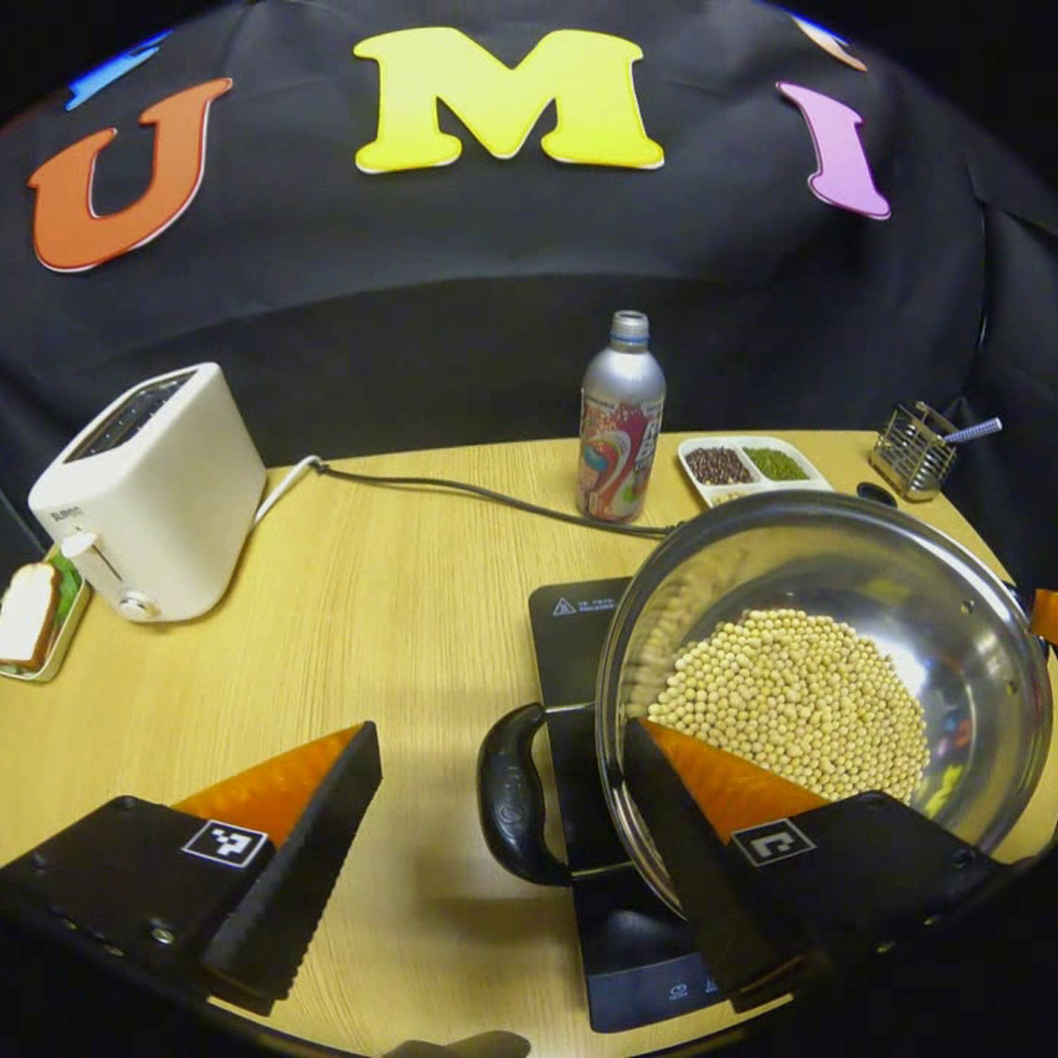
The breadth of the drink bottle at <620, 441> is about 5.7 centimeters.
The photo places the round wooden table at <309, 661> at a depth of 29.6 centimeters.
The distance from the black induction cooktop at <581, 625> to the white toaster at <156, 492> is 29.2 centimeters.
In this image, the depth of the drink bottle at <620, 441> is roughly 31.9 centimeters.
